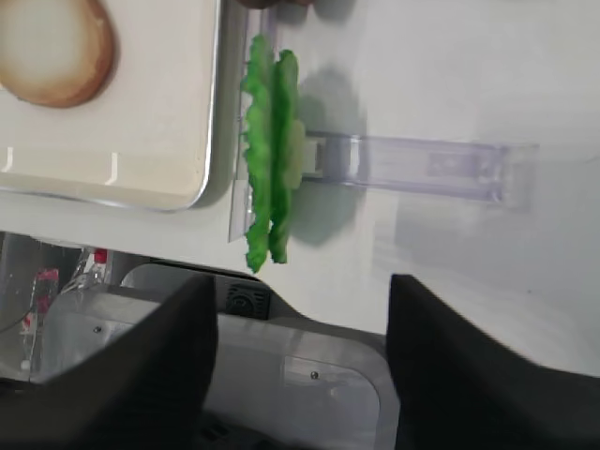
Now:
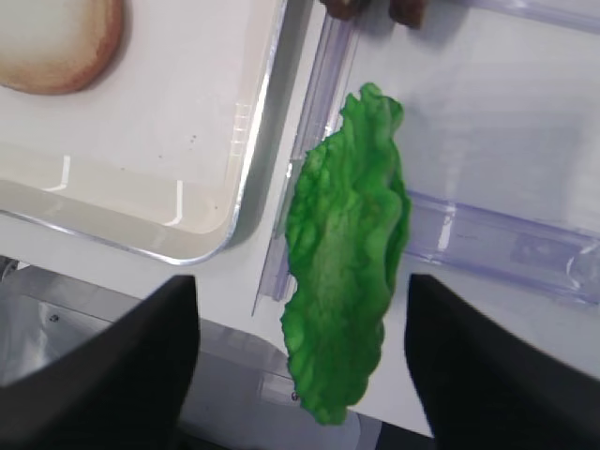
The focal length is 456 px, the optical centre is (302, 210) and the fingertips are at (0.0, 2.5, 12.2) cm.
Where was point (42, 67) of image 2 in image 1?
[58, 85]
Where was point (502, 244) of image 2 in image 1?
[416, 164]
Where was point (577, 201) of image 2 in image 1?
[470, 119]
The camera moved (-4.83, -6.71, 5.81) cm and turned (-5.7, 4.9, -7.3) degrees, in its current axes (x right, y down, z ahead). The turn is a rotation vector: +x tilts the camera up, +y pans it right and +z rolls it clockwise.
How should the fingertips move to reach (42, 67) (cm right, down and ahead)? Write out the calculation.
In image 1: (58, 85)
Lens distortion: small
Corrected for the turn = (58, 85) rotated by (5.7, -4.9, 7.3) degrees = (18, -9)
Disparity in y = -9 - 67 = -76 px
Pixels from centre = -9 - 210 = -219 px
Depth = (focal length * move down - pixels from centre * move ahead) / disparity = (456 * (-6.71) - (-219) * 5.81) / (-76) = (-3059.76 - (-1272.39)) / (-76) = -1787.37 / (-76) = 23.5 cm
Right of the camera: about -13.2 cm
Down from the camera: about -7.3 cm
Offset = (right, down, depth) - fingertips = (-13.2, -7.3, 23.5) - (0.0, 2.5, 12.2) = (-13.2, -9.8, 11.3) cm
Between the fingers? no
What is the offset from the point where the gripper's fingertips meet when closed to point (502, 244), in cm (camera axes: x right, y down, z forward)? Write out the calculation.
In image 1: (416, 164)
Lens distortion: small
Corrected for the turn = (416, 164) rotated by (5.7, -4.9, 7.3) degrees = (384, 131)
Disparity in x = 384 - 502 = -118 px
Pixels from centre = 384 - 302 = 82 px
Depth = (focal length * move right - pixels from centre * move ahead) / disparity = (456 * (-4.83) - 82 * 5.81) / (-118) = (-2202.48 - 476.42) / (-118) = -2678.9 / (-118) = 22.7 cm
Right of the camera: about 9.8 cm
Down from the camera: about 1.7 cm
Offset = (right, down, depth) - fingertips = (9.8, 1.7, 22.7) - (0.0, 2.5, 12.2) = (9.8, -0.8, 10.5) cm
Between the fingers? no
